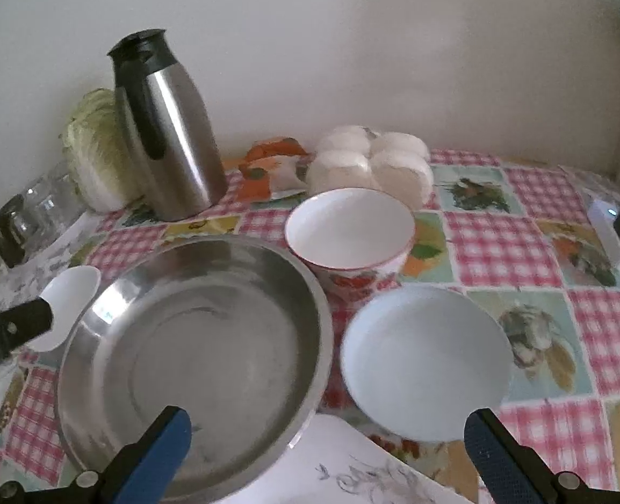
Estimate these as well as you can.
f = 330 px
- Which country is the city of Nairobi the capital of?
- Kenya
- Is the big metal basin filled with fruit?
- No, the big metal basin is empty.
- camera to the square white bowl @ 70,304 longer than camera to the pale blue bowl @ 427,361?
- Yes.
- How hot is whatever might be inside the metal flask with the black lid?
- I can't tell from a photo whether the flask holds anything or how hot it would be.
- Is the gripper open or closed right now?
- It's open.
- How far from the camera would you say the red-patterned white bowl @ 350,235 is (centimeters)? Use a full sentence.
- Relative to the camera, the red-patterned white bowl @ 350,235 sits at a depth of 31.0 centimetres.
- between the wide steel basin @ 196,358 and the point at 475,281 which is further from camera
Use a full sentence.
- Between the wide steel basin @ 196,358 and the point at 475,281, the more distant from the lens is the point at 475,281.
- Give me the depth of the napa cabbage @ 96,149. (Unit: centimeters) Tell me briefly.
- The napa cabbage @ 96,149 is at a depth of 40.5 centimetres.
